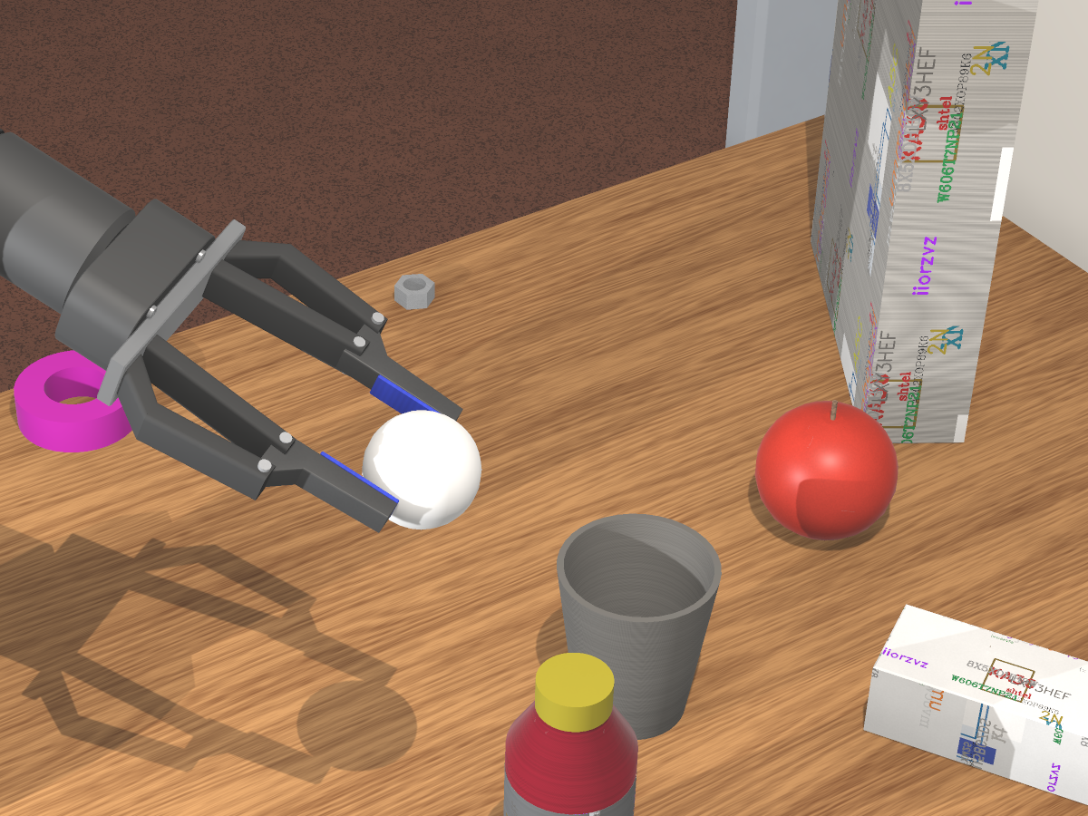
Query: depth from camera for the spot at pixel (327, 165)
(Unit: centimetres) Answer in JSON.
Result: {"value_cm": 293.7}
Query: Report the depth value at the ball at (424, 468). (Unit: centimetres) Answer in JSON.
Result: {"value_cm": 82.8}
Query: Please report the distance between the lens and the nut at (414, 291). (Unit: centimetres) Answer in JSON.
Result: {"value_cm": 128.9}
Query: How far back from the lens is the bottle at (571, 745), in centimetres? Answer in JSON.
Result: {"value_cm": 89.7}
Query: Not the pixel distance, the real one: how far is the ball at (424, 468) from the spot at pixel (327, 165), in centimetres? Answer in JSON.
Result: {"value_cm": 214.5}
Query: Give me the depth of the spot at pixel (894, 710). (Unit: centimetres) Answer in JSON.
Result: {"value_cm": 102.8}
